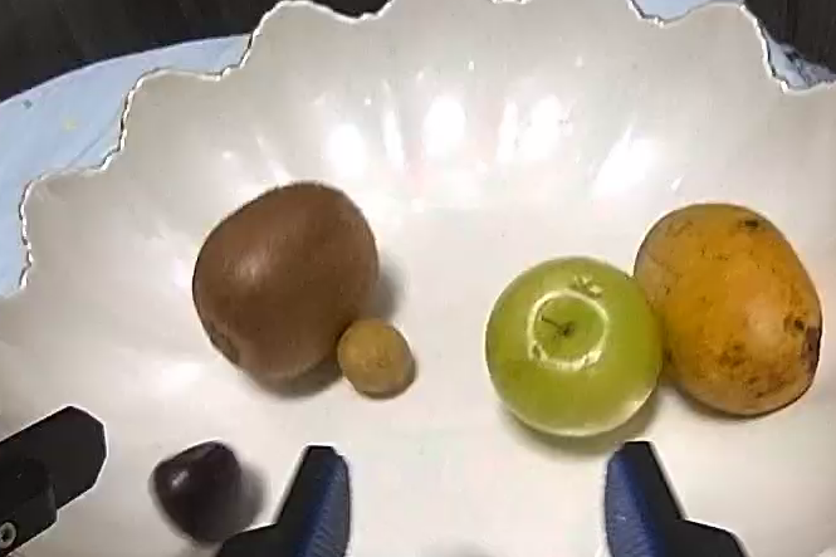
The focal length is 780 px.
With pixel rows counted downward from the top edge, which has the larger row number, the dark plum or the mango? Return JSON. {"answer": "the dark plum"}
Would rotating the camera to the left push the dark plum further from the centre of view? Return JSON. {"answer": "no"}
After releasing the mango, which way in the camera image should the wrist move to get to the small tan fruit at (374, 358), right or left? Return JSON. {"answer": "left"}
Would pushing the mango to the right, as seen from the camera, move it toward the green apple? Return JSON. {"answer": "no"}
After a horizontal flip of the picture, which one should I tell a viewer is the leftmost, the small tan fruit at (374, 358) or the dark plum? Return JSON. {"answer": "the small tan fruit"}
Which way, left or right in the camera's view, would the green apple move if kicked on the side turned away from the kiwi? Return JSON. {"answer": "left"}
